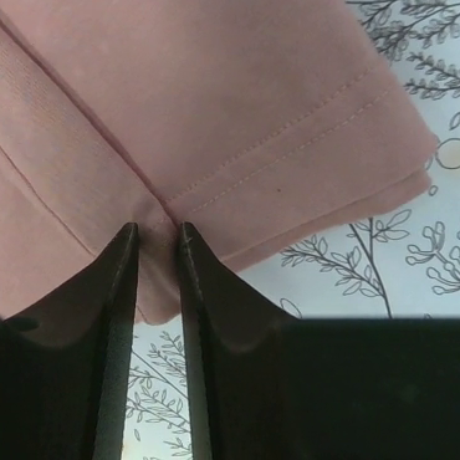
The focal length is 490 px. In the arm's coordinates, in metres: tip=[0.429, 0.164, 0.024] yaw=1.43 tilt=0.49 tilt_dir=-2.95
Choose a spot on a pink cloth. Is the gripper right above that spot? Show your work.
Pink cloth: at (25, 61)
Where the gripper would land: (157, 232)
Offset right in the picture ~ -0.038 m
Offset up in the picture ~ 0.050 m
Picture right, in the arm's axes = (cos(yaw), sin(yaw)) = (cos(1.43), sin(1.43)) = (0.140, 0.990)
Picture up, in the arm's axes = (-sin(yaw), cos(yaw)) = (-0.990, 0.140)
Move = offset right * picture right + offset up * picture up = -0.038 * (0.140, 0.990) + 0.050 * (-0.990, 0.140) = (-0.055, -0.031) m
New position = tip + move = (0.429, 0.164) + (-0.055, -0.031) = (0.374, 0.133) m
Length of the move = sqrt((-0.055)**2 + (-0.031)**2) = 0.063 m
Lined up (within 0.02 m)? 0.063 >= 0.02, so no
